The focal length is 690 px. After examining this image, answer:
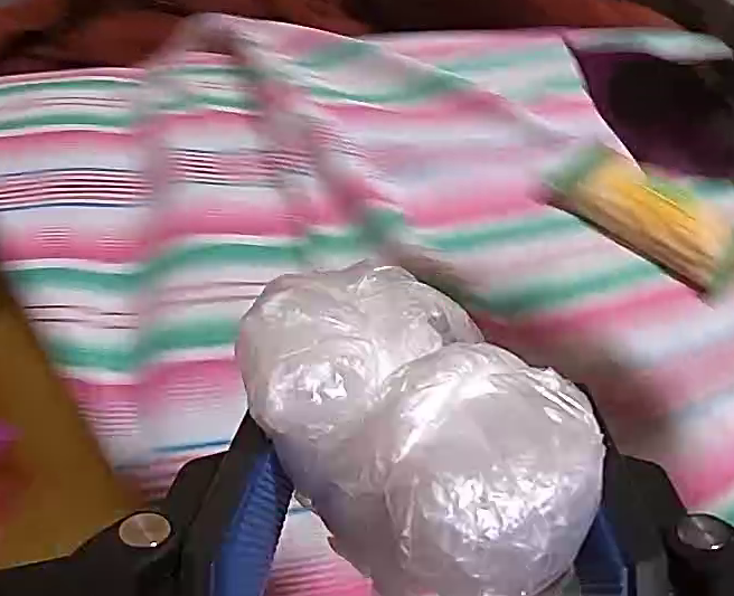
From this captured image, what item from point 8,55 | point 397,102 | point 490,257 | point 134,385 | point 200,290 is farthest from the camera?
point 8,55

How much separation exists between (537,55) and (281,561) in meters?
0.39

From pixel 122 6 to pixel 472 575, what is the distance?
0.67m

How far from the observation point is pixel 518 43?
0.47 meters

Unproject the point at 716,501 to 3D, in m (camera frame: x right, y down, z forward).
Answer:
(0.132, 0.083, 0.234)

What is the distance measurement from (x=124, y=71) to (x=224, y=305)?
0.25 m

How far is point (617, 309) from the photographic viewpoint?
0.31 meters

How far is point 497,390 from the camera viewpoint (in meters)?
0.11

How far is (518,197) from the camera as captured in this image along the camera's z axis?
1.170 feet

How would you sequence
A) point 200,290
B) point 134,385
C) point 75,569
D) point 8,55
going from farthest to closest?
point 8,55 → point 200,290 → point 134,385 → point 75,569

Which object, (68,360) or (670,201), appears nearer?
(68,360)

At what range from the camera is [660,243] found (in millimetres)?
327

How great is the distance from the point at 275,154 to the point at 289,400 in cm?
26.2

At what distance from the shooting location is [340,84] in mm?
419

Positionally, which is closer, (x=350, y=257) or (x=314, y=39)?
(x=350, y=257)

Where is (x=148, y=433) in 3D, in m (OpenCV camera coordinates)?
(-0.082, 0.052, 0.247)

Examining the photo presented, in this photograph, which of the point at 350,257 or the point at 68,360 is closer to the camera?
the point at 68,360

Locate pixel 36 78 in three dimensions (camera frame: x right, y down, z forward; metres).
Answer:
(-0.235, -0.146, 0.425)

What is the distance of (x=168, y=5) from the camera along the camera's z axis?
61.9 cm

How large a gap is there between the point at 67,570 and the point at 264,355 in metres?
0.06

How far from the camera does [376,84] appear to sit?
0.42 metres

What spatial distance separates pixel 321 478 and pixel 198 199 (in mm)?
243

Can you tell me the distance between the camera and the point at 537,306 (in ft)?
1.00
